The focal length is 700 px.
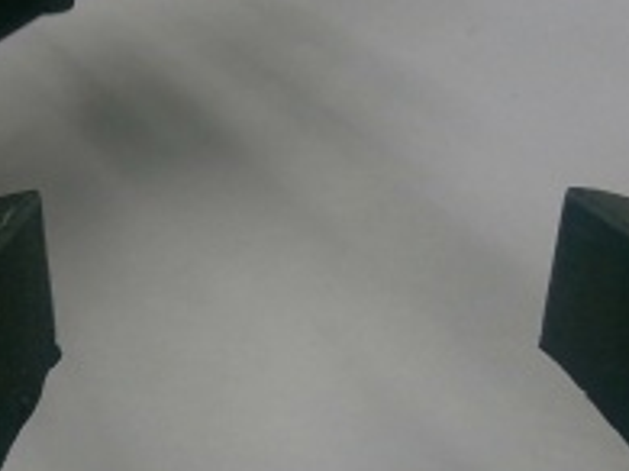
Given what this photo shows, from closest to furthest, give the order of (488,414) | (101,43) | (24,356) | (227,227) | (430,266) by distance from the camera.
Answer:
(24,356), (488,414), (430,266), (227,227), (101,43)

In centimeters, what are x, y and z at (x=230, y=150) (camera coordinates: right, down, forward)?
(-3.1, -3.1, 25.4)

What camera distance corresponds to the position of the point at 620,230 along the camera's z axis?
92mm

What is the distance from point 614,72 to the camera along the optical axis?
222 millimetres

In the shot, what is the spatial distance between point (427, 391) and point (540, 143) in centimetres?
8.4

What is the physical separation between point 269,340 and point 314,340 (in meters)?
0.01

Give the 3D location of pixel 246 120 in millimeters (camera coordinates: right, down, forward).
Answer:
(-26, -42, 259)

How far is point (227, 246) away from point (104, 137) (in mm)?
86

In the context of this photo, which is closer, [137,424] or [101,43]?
[137,424]

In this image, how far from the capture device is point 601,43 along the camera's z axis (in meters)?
0.23

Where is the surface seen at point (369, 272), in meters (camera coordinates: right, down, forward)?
(0.016, 0.011, 0.211)

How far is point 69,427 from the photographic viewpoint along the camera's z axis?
0.21 metres

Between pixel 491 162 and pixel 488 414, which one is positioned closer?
pixel 488 414

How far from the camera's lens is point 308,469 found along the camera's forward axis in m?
0.19

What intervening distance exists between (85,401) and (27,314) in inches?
5.41

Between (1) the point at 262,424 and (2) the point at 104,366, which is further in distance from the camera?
(2) the point at 104,366

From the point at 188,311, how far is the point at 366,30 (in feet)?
0.41

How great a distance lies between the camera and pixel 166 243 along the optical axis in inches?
9.47

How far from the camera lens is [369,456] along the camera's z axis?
18.3cm

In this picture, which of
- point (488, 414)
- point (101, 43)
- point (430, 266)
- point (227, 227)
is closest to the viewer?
point (488, 414)

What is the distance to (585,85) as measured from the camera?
223 millimetres

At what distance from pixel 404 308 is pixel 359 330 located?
14 millimetres

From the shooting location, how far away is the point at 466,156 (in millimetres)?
223
